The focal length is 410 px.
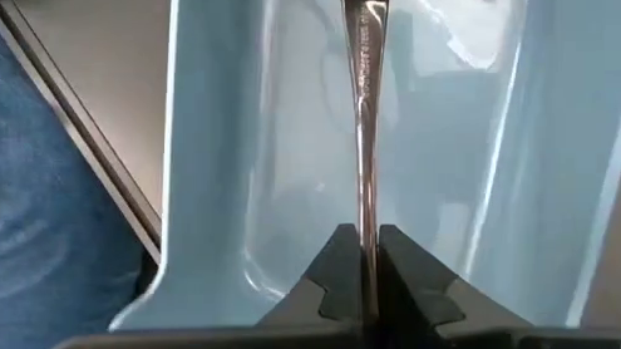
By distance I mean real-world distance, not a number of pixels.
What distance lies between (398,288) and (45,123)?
0.23 m

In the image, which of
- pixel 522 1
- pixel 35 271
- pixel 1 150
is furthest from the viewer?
pixel 35 271

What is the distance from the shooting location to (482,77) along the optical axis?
17.0cm

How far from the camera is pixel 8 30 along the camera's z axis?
9.19 inches

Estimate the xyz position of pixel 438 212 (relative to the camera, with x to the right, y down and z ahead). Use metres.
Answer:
(0.060, 0.018, 0.185)

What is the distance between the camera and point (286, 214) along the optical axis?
0.20 metres

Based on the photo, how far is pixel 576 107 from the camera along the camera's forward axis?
0.469 feet

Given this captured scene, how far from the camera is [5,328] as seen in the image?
29.8cm

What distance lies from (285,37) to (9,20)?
0.538ft

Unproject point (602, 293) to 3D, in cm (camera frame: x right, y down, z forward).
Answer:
(13.2, 5.3, 17.3)

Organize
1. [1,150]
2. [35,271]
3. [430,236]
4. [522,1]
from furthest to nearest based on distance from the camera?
[35,271] > [1,150] > [430,236] > [522,1]

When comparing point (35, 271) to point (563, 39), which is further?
point (35, 271)

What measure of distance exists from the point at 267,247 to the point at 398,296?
0.438 feet

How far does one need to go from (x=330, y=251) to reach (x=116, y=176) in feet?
0.59

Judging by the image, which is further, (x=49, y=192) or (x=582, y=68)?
(x=49, y=192)

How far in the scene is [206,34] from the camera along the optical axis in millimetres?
157

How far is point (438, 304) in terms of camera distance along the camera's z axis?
0.06m

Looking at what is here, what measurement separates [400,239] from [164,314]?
0.11m

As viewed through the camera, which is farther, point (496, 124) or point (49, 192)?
point (49, 192)

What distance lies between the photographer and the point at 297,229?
0.670 ft

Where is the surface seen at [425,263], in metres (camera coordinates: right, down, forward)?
(0.022, 0.017, 0.077)

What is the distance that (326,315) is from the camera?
0.197 feet

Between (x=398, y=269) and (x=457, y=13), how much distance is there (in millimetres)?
134
